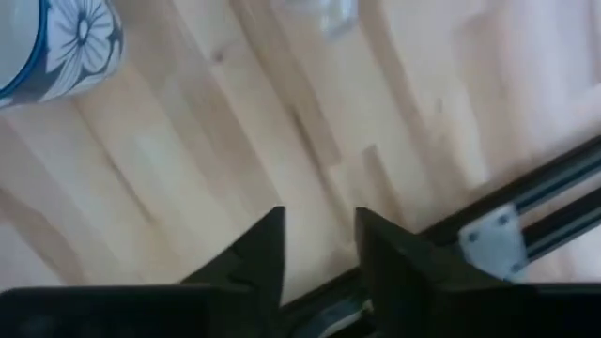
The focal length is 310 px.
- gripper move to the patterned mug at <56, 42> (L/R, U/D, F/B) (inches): left: 4, up: 2 and forward: 1
